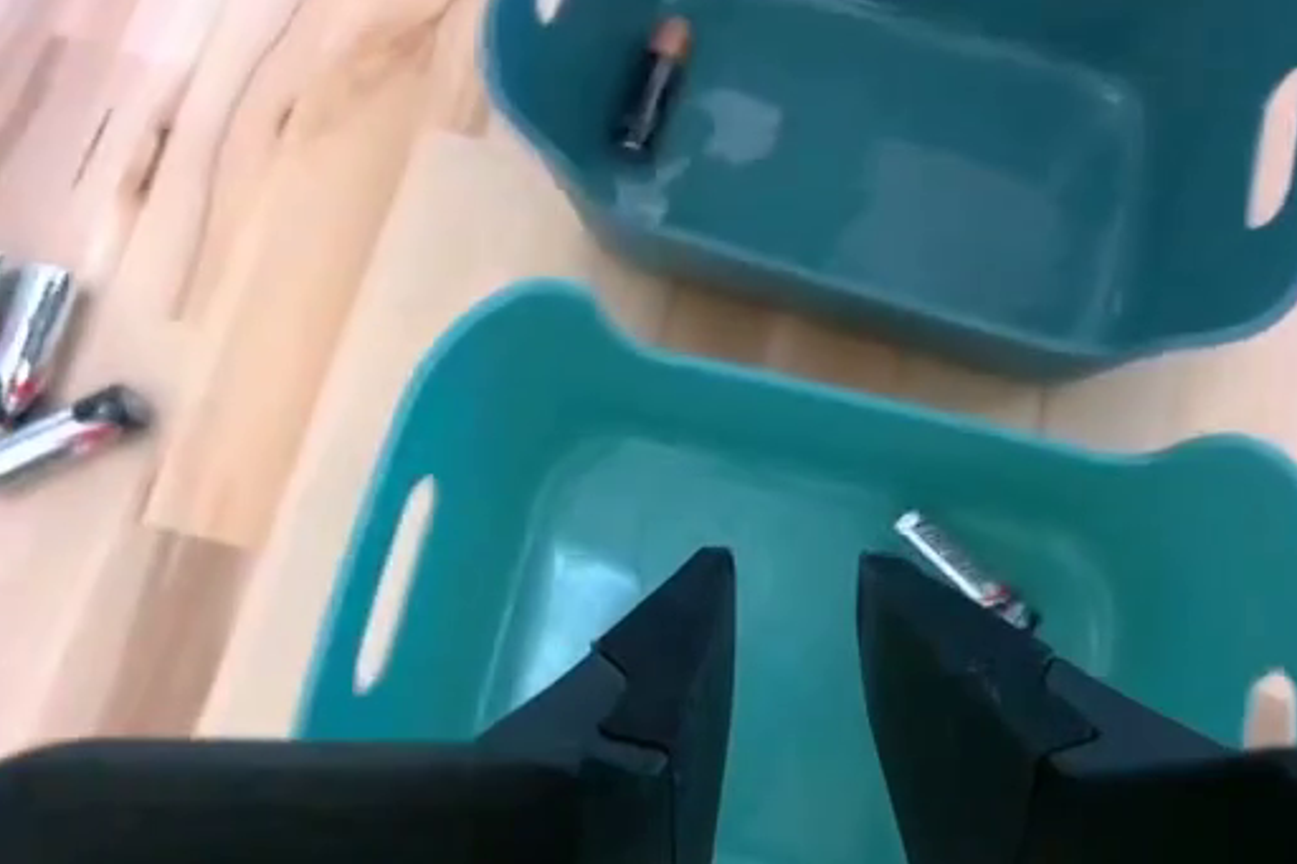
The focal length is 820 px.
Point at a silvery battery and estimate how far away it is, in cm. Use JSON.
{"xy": [21, 366], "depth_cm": 24.4}
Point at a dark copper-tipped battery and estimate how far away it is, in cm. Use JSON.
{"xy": [657, 77], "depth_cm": 27.6}
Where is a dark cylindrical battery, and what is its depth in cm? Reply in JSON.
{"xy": [67, 434], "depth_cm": 24.0}
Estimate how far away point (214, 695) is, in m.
0.237
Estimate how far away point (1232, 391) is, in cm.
27.4
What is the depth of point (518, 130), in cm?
19.4
